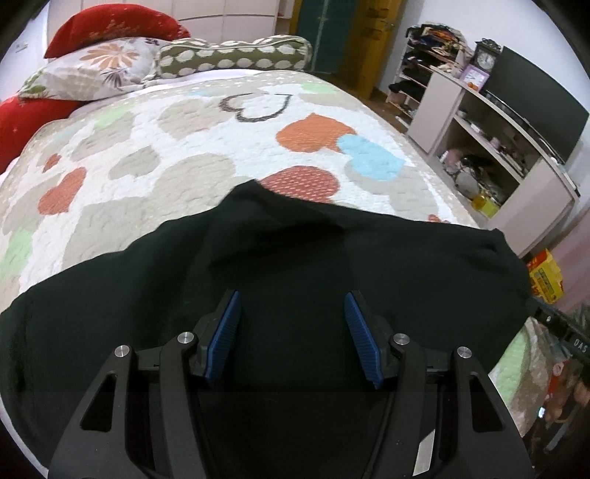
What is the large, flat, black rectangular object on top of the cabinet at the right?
A television
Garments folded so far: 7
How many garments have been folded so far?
So far, 7 garments have been folded.
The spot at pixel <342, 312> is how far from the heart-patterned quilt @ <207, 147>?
22.5 centimetres
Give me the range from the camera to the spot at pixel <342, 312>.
13.0 centimetres
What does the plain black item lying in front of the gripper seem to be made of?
It seems to be made of soft fabric.
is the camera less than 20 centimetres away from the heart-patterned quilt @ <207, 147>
no
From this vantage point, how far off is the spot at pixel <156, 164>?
21.2 centimetres
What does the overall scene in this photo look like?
It is a bedroom, with a bed covered in a light, patterned spread and several pillows at the far end. A dark cloth lies across the near part of the bed, with black gripper fingers in front of it. A cabinet with a television on top stands to the right.
